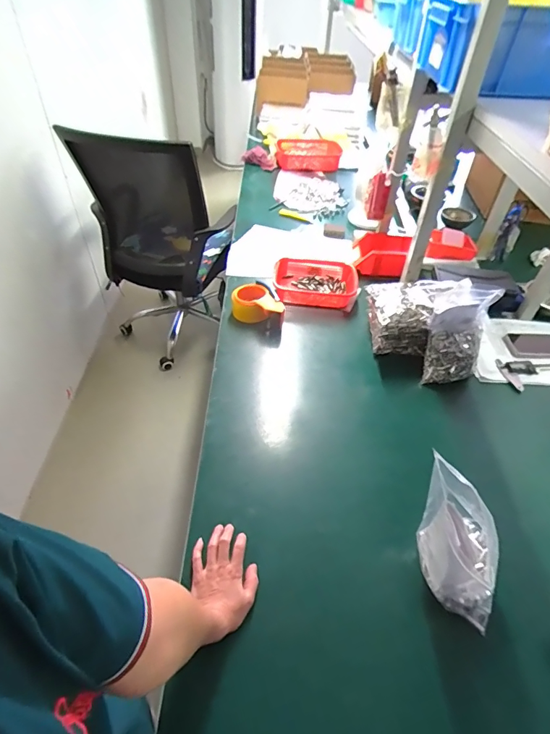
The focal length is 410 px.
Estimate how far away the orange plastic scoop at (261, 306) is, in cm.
100.7
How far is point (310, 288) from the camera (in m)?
1.09
